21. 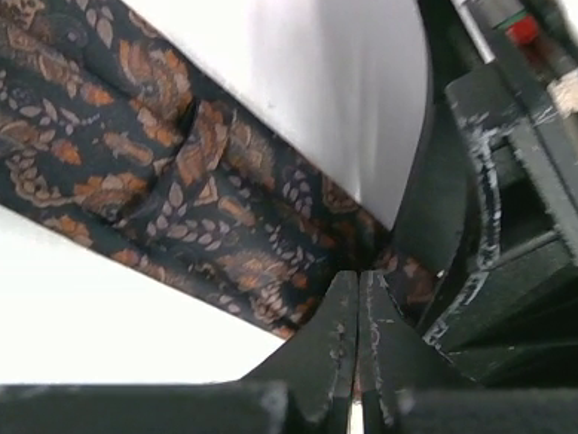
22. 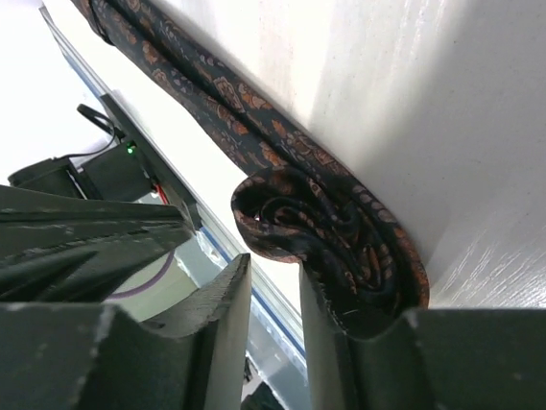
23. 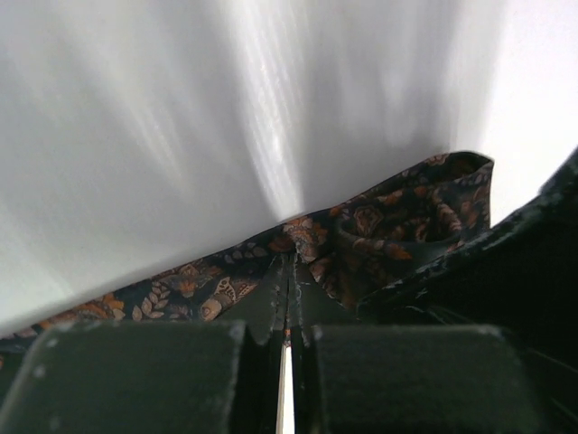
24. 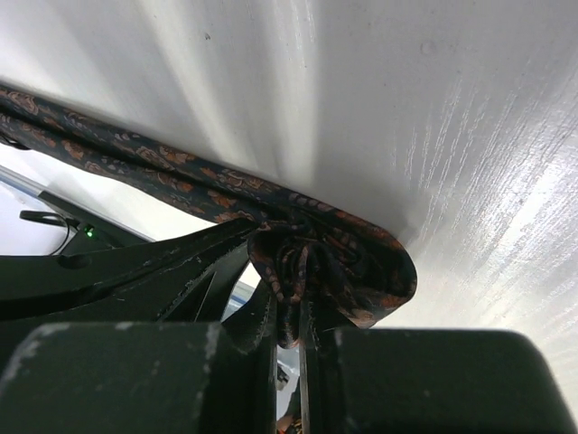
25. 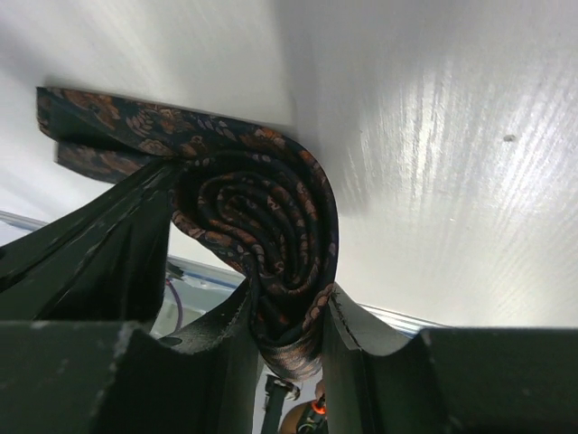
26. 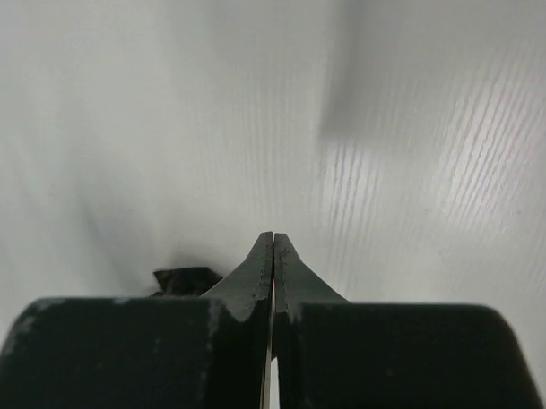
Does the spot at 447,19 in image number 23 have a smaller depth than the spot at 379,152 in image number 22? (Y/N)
N

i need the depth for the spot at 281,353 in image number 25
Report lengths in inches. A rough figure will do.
5

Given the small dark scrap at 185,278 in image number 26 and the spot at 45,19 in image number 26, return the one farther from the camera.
small dark scrap at 185,278 in image number 26

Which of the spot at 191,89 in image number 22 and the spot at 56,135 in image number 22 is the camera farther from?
spot at 56,135 in image number 22

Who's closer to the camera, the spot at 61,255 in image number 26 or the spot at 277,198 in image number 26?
spot at 277,198 in image number 26

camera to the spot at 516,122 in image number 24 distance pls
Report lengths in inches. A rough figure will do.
3

